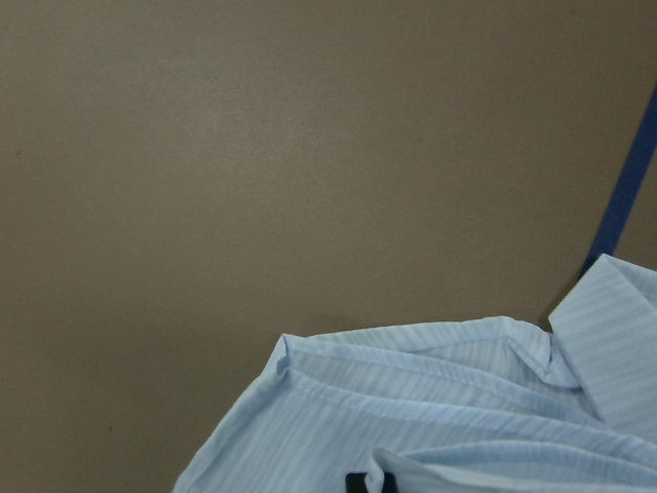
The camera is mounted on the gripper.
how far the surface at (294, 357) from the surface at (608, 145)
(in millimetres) 180 mm
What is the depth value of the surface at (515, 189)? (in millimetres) 225 mm
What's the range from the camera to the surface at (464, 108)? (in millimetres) 237 mm
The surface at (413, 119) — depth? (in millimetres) 241 mm
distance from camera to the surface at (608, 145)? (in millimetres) 220 mm
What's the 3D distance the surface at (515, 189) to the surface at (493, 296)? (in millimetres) 52 mm
